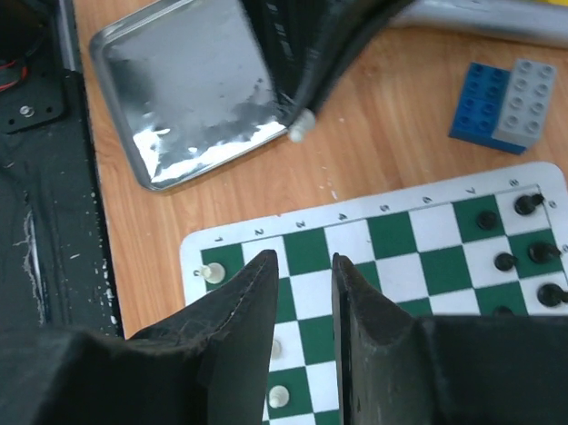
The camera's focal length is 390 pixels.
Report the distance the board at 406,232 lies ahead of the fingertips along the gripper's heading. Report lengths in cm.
roughly 11.9 cm
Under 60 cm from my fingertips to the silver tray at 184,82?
yes
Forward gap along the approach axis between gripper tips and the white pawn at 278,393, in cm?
roughly 0.8 cm
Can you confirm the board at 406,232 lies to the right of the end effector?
yes
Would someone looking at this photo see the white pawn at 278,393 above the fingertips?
no
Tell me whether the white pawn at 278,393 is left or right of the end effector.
left
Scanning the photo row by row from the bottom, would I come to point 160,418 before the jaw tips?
yes
